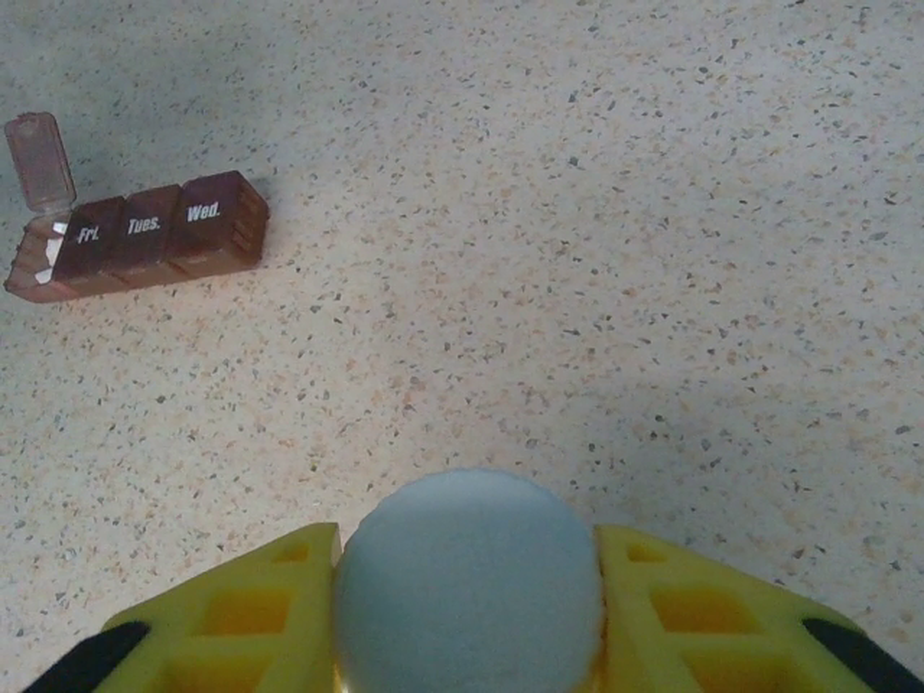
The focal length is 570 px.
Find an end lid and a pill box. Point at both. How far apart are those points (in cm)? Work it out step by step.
End lid: pixel (41, 159), depth ≈ 24.4 cm
Pill box: pixel (137, 231), depth ≈ 22.5 cm
Difference across the image ≈ 6.4 cm
Depth difference = 24.4 − 22.5 = 1.9 cm
Total distance = √(difference across the image² + depth difference²) = √(6.4² + 1.9²) = 6.7 cm
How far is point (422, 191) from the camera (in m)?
0.22
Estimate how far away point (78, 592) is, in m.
0.20
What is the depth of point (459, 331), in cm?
19.3
